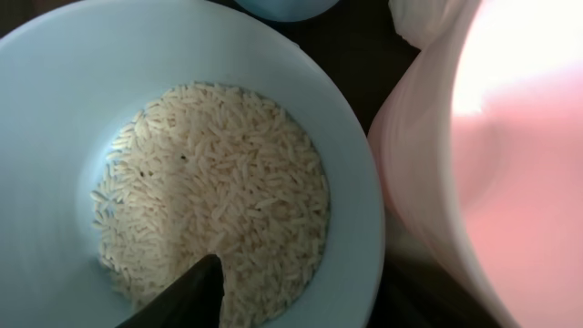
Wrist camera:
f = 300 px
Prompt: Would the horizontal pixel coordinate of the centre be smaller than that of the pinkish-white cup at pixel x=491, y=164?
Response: Yes.

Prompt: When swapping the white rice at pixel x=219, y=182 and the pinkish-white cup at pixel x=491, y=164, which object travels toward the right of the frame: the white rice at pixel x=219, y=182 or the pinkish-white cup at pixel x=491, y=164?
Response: The white rice.

